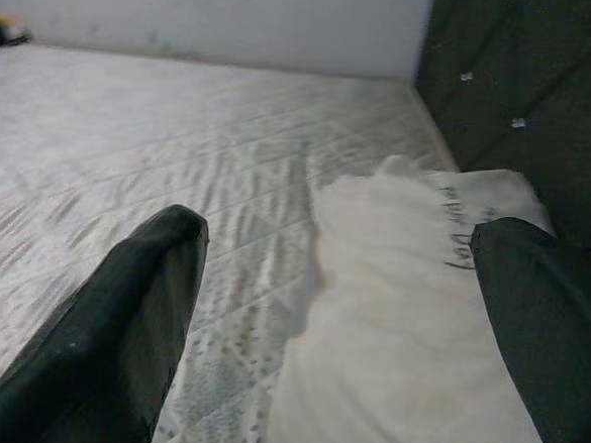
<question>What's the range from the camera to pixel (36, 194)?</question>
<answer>About 72.3 cm from the camera.</answer>
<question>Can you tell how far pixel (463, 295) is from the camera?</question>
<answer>The depth is 37.4 cm.</answer>
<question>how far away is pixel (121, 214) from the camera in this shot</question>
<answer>69.3 cm from the camera.</answer>
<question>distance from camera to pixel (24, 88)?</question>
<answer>107.2 cm.</answer>
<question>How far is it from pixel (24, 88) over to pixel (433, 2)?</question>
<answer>They're about 112.8 cm apart.</answer>
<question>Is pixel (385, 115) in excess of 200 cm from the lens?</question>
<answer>No</answer>
